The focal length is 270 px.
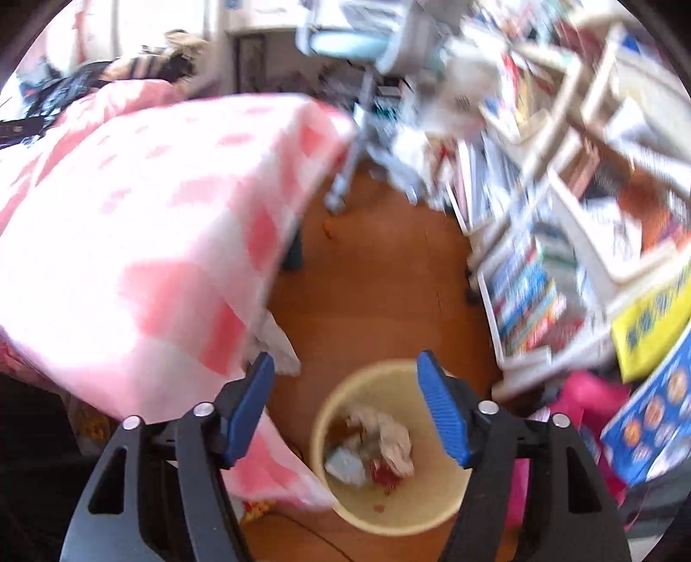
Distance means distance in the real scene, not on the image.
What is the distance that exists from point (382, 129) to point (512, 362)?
0.811 metres

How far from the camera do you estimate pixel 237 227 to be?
0.603 ft

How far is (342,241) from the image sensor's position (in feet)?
2.442

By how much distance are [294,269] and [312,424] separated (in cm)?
37.4

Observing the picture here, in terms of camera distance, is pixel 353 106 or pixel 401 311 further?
pixel 353 106

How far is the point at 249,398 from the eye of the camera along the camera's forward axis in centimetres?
8.2

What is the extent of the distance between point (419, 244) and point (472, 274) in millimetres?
193

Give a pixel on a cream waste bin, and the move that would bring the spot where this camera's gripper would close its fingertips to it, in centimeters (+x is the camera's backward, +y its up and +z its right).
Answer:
(426, 504), offset (-12.5, -24.4, 10.5)

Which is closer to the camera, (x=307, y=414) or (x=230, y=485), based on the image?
(x=230, y=485)

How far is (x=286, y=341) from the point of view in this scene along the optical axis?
0.540 meters

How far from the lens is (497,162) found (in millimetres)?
606

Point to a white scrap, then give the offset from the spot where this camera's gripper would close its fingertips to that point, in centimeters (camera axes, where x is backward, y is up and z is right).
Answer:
[277,342], offset (-40.3, -7.0, -14.2)

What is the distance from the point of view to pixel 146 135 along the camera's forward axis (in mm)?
268

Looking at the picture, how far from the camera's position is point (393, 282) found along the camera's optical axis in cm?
68.7

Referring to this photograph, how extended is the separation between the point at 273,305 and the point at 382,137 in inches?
26.69

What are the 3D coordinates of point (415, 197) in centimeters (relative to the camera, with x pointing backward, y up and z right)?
(-88.9, 33.3, 25.1)

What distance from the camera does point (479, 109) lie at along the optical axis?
1.965ft

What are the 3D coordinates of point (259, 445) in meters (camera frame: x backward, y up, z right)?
(-0.162, -0.111, -0.062)
